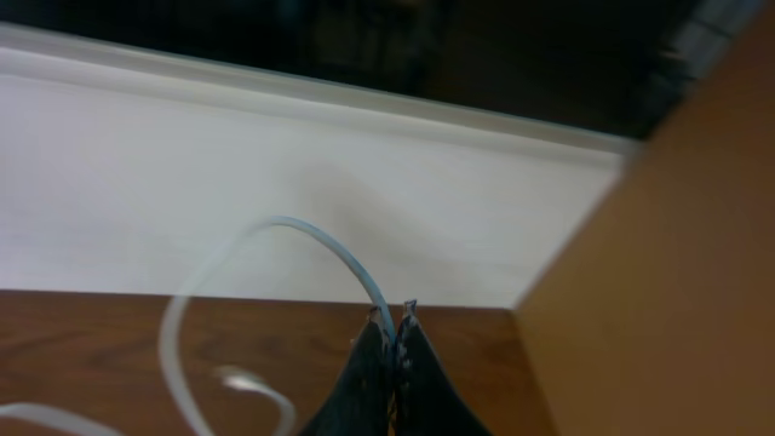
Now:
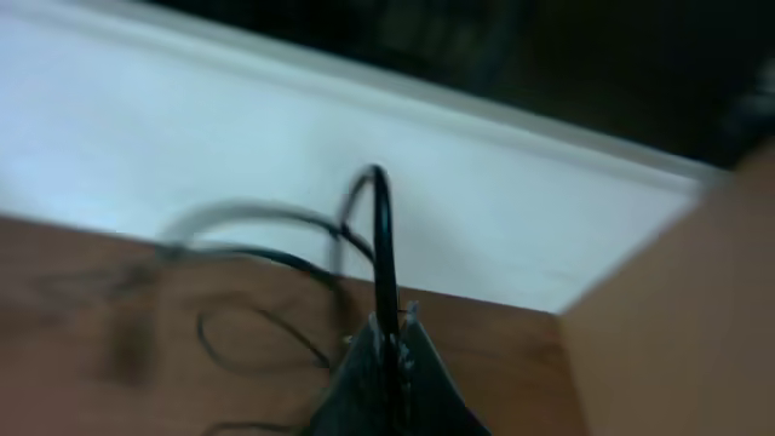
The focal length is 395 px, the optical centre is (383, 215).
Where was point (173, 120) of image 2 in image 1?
[46, 149]
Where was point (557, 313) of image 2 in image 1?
[512, 308]
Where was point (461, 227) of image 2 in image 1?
[395, 231]
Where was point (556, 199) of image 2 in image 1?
[486, 190]
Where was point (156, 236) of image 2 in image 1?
[59, 284]
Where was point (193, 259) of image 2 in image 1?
[106, 304]
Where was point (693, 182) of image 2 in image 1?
[616, 157]
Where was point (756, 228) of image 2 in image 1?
[678, 195]
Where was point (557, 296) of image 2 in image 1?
[510, 290]
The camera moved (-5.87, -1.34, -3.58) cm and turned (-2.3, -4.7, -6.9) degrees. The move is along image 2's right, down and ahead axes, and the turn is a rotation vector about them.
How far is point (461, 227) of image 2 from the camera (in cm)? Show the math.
Same point in image 1: (395, 231)
Lens distortion: small
Corrected for the turn = (395, 231) rotated by (2.3, 4.7, 6.9) degrees = (426, 218)
Disparity in x = 426 - 461 = -35 px
Pixels from centre = 426 - 383 = 43 px
Depth = (focal length · move right - pixels from centre · move ahead) / disparity = (395 · (-5.87) - 43 · (-3.58)) / (-35) = (-2318.65 - (-153.94)) / (-35) = -2164.71 / (-35) = 61.8 cm
